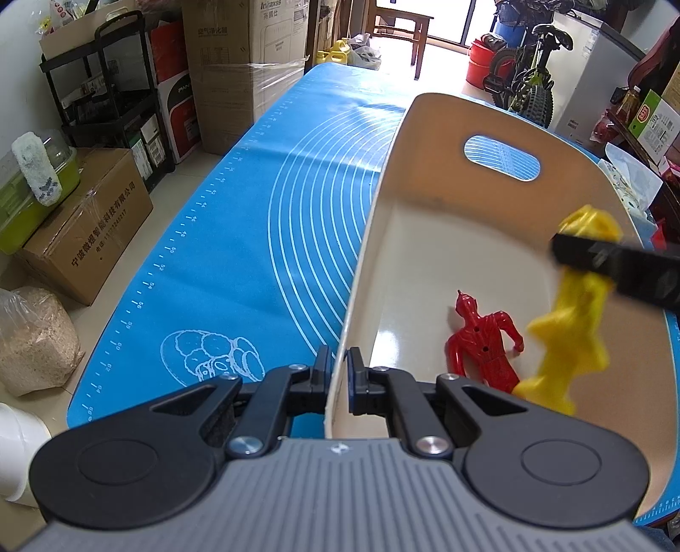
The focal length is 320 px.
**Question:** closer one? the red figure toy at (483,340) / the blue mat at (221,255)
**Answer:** the red figure toy

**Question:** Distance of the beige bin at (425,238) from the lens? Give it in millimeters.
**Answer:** 297 millimeters

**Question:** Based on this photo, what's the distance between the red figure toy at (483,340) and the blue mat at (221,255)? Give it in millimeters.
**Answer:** 230 millimeters

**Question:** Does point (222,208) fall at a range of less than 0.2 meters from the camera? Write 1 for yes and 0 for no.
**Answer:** 0

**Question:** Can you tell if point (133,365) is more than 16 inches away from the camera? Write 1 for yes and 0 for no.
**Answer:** 0

